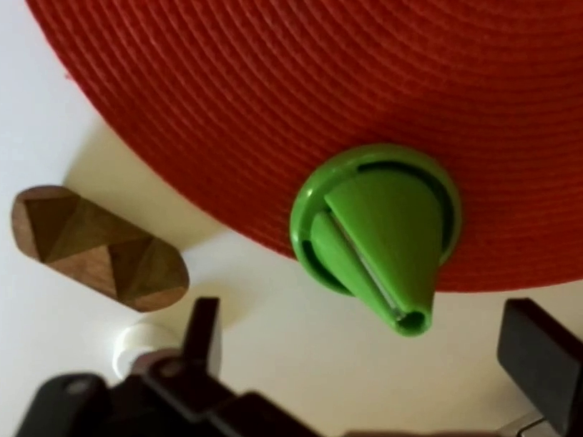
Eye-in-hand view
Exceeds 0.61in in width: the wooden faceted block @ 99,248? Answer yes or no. Yes
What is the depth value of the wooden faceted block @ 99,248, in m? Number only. 0.208
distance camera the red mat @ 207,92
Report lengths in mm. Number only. 198
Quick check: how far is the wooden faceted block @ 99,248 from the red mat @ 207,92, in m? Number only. 0.074
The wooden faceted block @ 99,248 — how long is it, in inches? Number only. 2.9
